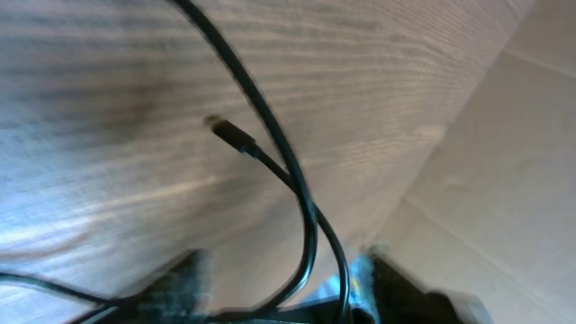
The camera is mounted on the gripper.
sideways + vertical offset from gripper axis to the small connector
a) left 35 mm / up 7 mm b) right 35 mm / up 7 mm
a
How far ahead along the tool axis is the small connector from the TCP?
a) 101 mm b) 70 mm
a
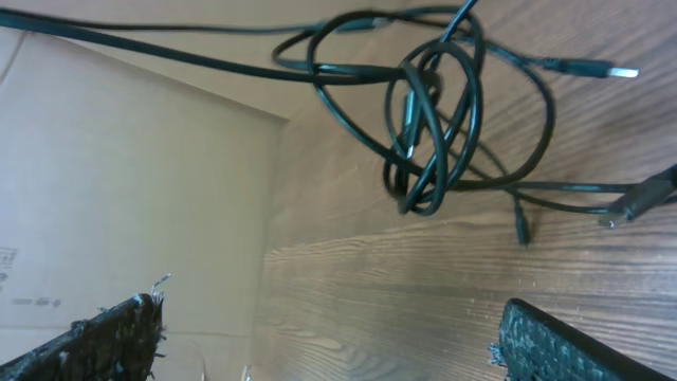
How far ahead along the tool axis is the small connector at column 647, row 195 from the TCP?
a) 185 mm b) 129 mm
b
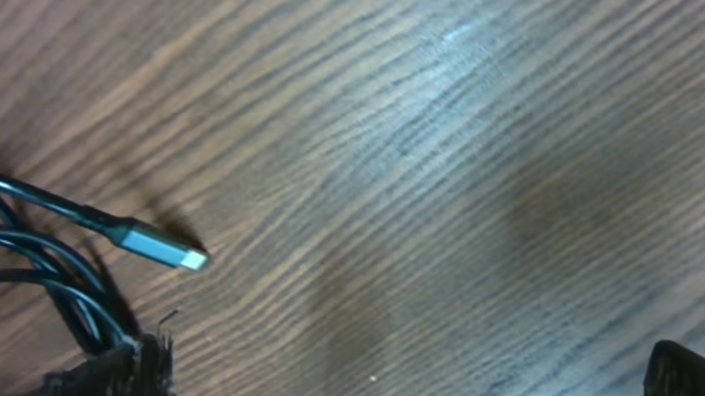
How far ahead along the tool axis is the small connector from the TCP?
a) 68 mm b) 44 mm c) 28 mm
a
